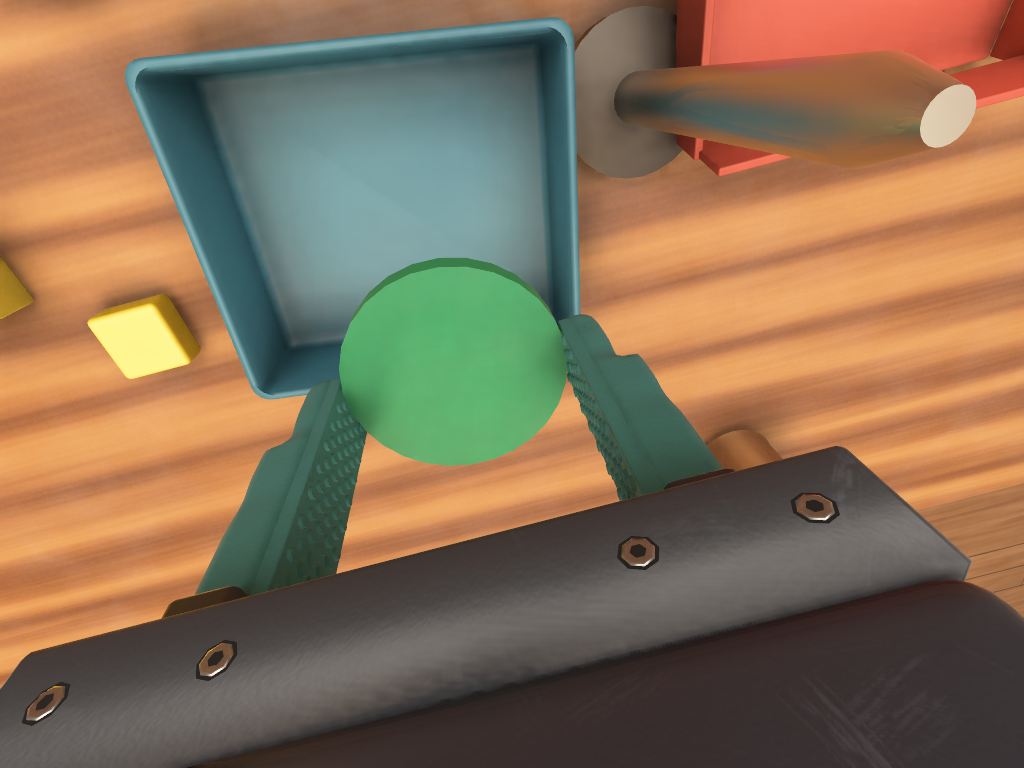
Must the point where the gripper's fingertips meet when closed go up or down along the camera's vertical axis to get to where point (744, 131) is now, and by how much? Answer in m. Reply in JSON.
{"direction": "up", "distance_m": 0.066}

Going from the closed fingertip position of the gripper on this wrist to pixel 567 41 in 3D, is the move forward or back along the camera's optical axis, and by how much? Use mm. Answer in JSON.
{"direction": "forward", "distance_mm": 35}

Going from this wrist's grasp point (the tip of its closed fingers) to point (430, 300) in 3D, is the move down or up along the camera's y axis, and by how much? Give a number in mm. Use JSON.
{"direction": "up", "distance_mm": 20}

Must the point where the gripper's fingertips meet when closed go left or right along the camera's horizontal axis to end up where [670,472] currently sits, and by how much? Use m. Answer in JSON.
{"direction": "right", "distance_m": 0.042}

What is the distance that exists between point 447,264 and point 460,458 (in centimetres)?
6.1

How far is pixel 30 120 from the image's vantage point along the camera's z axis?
22.4 cm

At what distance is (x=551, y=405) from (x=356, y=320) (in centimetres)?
6.1

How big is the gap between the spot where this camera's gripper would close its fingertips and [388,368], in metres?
0.022

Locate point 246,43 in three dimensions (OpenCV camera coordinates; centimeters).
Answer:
(-11.5, -14.7, 22.0)

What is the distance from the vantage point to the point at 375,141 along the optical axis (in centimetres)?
24.1

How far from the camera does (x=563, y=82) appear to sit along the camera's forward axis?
19.7cm

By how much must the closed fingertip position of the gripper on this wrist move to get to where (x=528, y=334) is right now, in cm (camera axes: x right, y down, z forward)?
(2.0, -1.1, -1.2)

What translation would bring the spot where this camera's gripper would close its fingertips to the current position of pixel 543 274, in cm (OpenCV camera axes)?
(3.3, -5.9, 13.1)

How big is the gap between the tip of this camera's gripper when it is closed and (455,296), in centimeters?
2.8

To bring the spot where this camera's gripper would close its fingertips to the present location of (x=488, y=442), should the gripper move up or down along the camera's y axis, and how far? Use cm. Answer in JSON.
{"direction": "down", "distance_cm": 2.0}

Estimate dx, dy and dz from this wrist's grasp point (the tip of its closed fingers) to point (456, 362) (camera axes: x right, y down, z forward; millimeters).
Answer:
(0, -4, -10)

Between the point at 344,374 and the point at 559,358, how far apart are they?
2.36 inches

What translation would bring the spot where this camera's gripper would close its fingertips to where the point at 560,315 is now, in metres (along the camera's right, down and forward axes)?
(0.042, -0.035, 0.125)

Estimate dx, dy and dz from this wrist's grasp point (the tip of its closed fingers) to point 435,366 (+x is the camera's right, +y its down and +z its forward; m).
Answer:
(-0.006, -0.003, -0.010)

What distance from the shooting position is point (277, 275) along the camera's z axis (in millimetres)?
266
